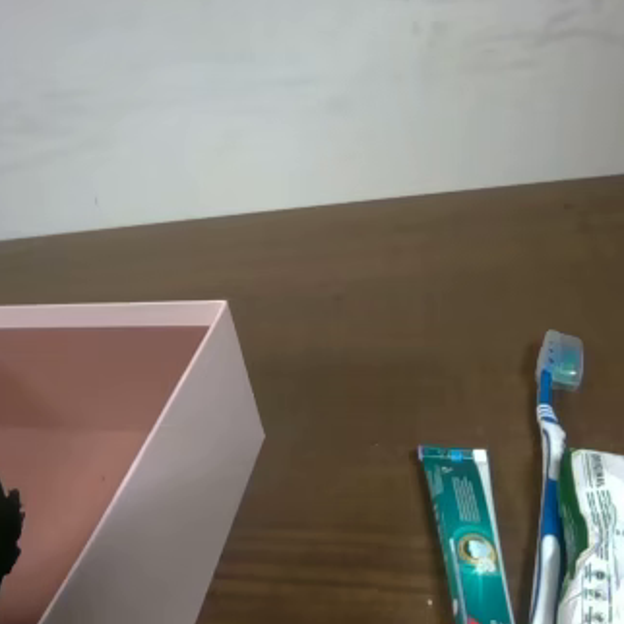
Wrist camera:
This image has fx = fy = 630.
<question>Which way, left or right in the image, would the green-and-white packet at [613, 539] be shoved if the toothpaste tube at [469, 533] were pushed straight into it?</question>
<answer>right</answer>
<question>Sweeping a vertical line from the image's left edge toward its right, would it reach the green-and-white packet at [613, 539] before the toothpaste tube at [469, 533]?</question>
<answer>no</answer>
